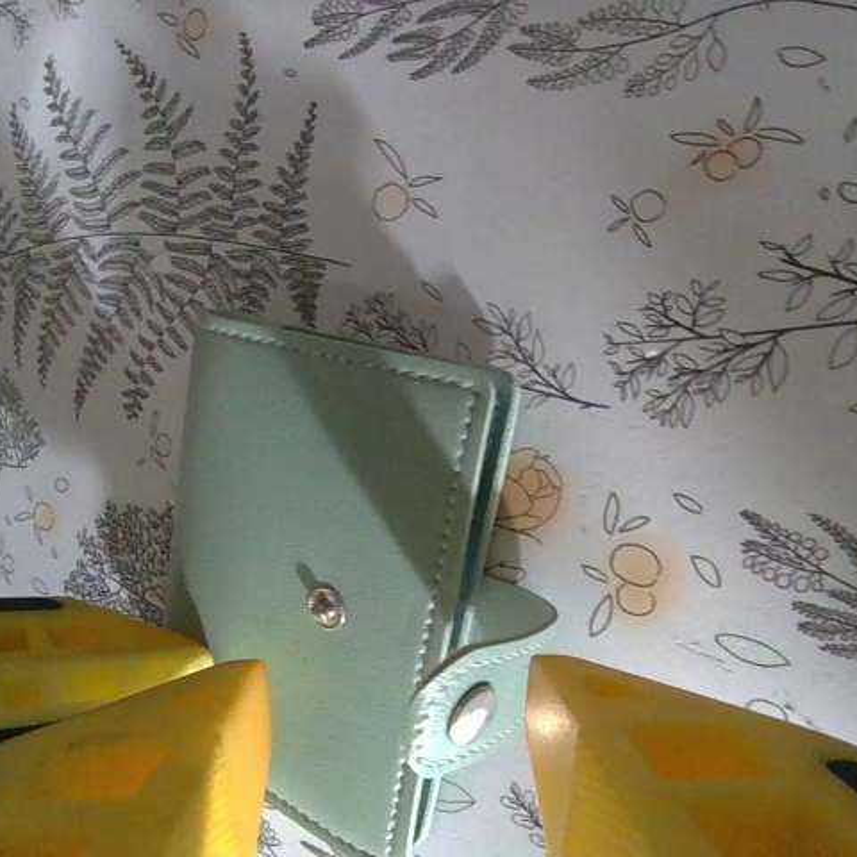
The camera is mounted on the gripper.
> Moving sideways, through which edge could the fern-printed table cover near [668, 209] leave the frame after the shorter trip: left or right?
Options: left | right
right
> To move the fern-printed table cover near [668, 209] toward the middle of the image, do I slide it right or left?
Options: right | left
left
